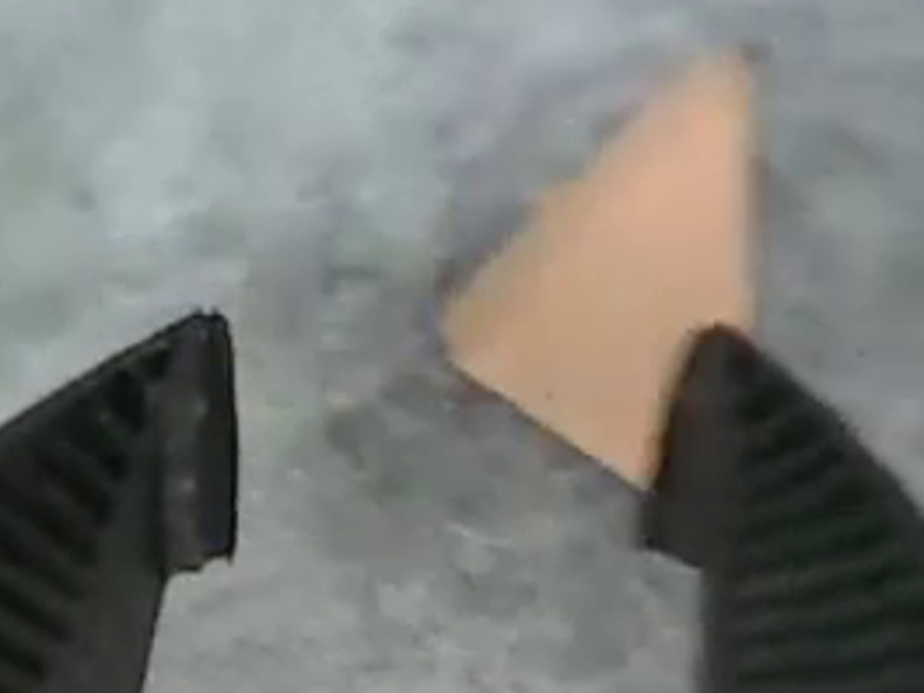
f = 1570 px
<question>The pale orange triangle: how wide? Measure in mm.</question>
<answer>22</answer>
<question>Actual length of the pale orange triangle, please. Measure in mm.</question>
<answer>35</answer>
